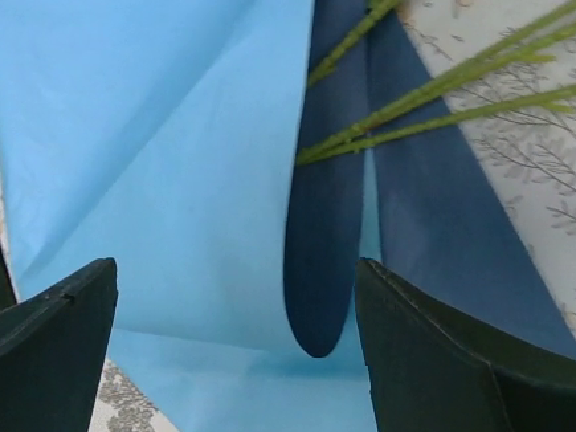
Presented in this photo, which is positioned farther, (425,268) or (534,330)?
(425,268)

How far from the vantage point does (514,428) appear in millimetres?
67

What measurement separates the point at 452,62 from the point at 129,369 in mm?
281

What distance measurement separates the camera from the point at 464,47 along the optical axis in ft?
0.89

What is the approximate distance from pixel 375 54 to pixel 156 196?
0.459 feet

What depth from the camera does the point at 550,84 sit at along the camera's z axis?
255mm

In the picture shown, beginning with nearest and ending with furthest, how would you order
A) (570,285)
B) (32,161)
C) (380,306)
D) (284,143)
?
(380,306) → (284,143) → (570,285) → (32,161)

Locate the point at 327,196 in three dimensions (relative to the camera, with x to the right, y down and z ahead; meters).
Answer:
(0.022, -0.011, 0.298)

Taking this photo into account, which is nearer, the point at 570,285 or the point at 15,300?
the point at 570,285

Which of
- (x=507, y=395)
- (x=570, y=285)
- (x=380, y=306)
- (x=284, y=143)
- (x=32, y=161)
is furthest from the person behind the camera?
(x=32, y=161)

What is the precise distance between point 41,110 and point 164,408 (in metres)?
0.21

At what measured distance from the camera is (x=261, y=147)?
0.729ft

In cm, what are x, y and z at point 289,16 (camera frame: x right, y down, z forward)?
(0.0, -8.7, 22.5)

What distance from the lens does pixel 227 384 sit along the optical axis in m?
0.32

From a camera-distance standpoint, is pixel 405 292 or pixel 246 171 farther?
pixel 246 171

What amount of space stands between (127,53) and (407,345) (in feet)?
0.92

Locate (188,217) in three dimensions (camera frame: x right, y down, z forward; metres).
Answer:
(-0.046, 0.001, 0.240)

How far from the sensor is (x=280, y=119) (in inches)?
8.66

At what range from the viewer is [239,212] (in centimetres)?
22.3

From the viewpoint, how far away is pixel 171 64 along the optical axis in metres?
0.31

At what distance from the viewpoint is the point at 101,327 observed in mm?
131

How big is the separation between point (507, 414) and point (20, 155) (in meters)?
0.34
